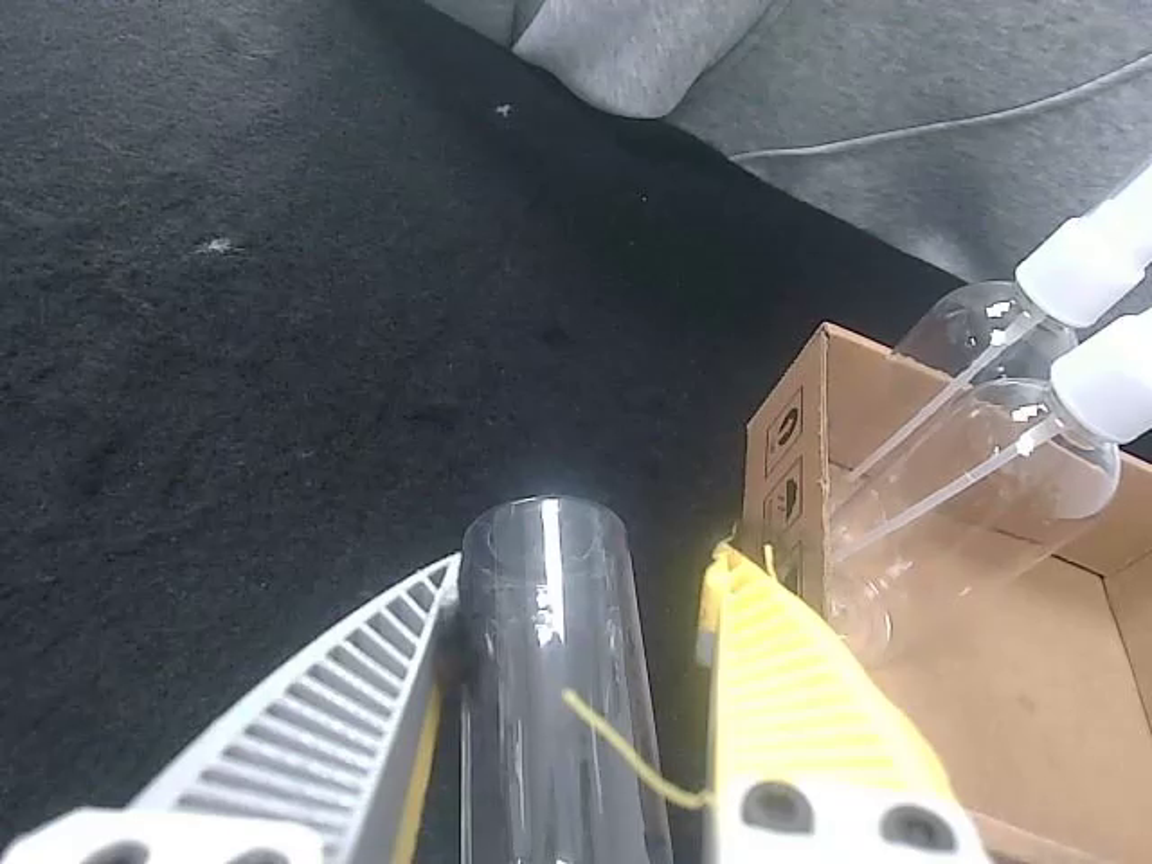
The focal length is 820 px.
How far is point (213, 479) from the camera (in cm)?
22.2
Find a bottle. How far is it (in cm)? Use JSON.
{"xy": [1010, 472], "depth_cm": 20.6}
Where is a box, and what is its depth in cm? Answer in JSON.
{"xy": [1026, 693], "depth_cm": 26.9}
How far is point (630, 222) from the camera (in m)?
0.367
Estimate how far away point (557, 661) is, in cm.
12.5
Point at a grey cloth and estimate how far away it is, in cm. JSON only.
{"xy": [1030, 90], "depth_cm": 34.5}
